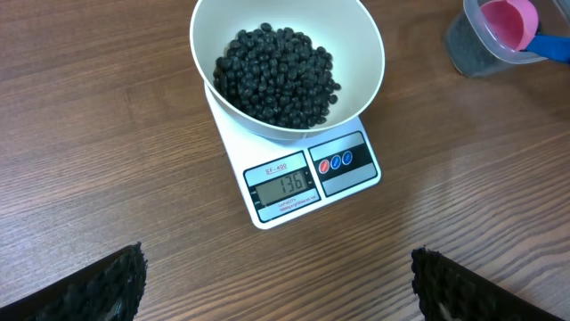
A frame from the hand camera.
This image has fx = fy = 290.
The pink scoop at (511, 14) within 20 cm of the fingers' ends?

no

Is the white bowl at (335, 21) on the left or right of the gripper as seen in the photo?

Right, judging by the image.

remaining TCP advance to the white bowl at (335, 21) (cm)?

Looks like 25.8 cm.

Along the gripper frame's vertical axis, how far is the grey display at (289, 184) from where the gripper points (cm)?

Go 7.8 cm down.

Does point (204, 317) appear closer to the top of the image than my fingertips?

No.

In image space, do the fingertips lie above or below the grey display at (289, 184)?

The fingertips appear below the grey display at (289, 184) in the image.

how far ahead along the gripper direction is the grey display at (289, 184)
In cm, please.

The grey display at (289, 184) is 18.4 cm ahead.

